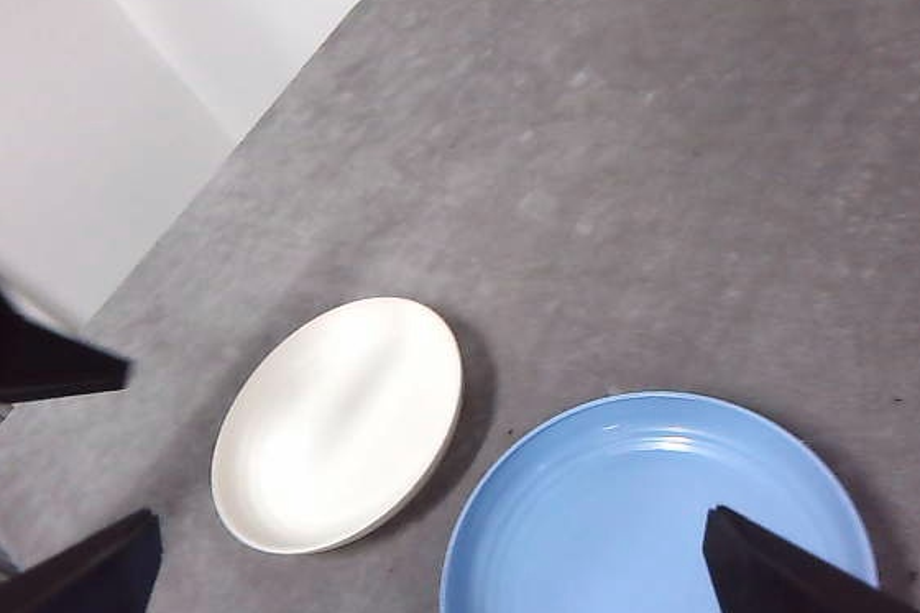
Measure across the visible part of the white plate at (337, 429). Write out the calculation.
Actual size ≈ 19.3 cm
Edges: (239, 537), (437, 318)
Size in the image = sqrt((437 - 239)^2 + (537 - 318)^2) = 295 px
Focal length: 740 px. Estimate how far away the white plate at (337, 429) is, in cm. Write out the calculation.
Distance = focal length * actual size / size in the image = 740 * 19.3 / 295 = 48.4 cm
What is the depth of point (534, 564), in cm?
38.9
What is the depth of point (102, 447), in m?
0.65
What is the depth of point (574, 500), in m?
0.40
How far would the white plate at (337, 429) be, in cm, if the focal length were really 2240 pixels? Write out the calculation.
Distance = focal length * actual size / size in the image = 2240 * 19.3 / 295 = 146.5 cm
